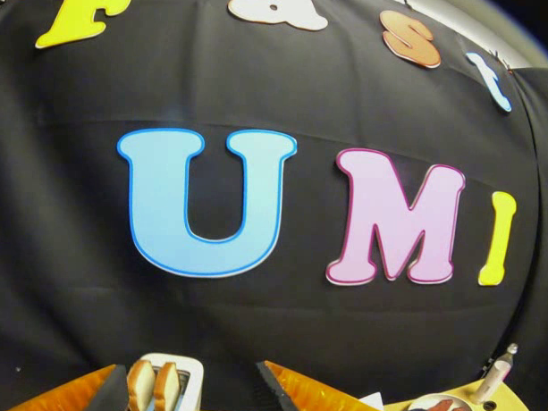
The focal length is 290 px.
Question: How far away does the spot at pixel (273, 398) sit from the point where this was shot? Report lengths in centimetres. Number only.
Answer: 10.3

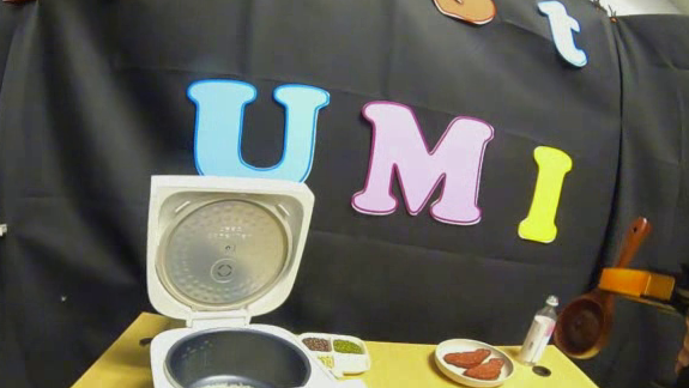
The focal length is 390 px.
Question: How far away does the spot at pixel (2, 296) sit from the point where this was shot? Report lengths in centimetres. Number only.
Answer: 65.3

